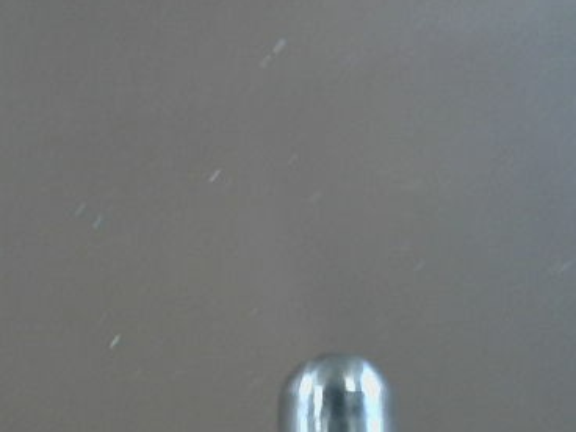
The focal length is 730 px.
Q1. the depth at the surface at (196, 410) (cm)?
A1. Approximately 21.5 centimeters.

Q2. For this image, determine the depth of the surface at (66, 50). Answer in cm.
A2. Approximately 24.4 centimeters.

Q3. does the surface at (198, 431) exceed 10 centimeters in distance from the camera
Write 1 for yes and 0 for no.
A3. 1

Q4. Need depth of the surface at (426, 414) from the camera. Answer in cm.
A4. Approximately 22.0 centimeters.

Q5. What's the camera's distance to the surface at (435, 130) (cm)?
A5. Approximately 24.7 centimeters.

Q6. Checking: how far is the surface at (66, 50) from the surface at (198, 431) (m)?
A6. Approximately 0.130 meters.

